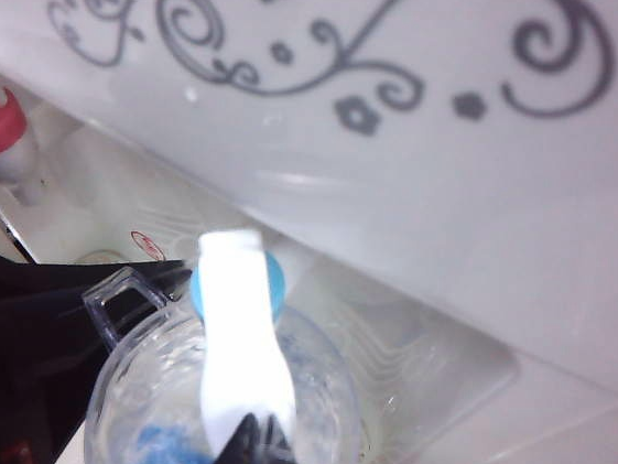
Q: What depth does the camera see the vertical switch @ (239, 344) at? In centimetres, please. Round it. Return JSON.
A: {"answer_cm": 11}
Q: Between the vertical switch @ (239, 344) and the spot at pixel (148, 40), what's the distance? In centimetres, please. Round it. Return JSON.
A: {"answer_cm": 6}
Q: Work out how far the spot at pixel (472, 294) is from the spot at pixel (505, 435). In centimetres, please. Round it. Return JSON.
A: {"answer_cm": 5}
Q: Give me the depth of the spot at pixel (472, 294). In centimetres, please. Round it. Return JSON.
A: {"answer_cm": 8}
Q: Need to know if the spot at pixel (573, 461) is further from the camera than the spot at pixel (293, 193). Return JSON.
A: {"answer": true}
Q: What's the difference between how far the spot at pixel (505, 435) is and how far the spot at pixel (186, 118) is from the camera? In centimetres, please. Round it. Return JSON.
A: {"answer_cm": 3}
Q: Give the depth of the spot at pixel (148, 40) relative to the camera. In centimetres, please. Round it. Return JSON.
A: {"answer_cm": 7}
Q: is the spot at pixel (614, 340) further away than 3 centimetres from cam
Return JSON.
A: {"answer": true}
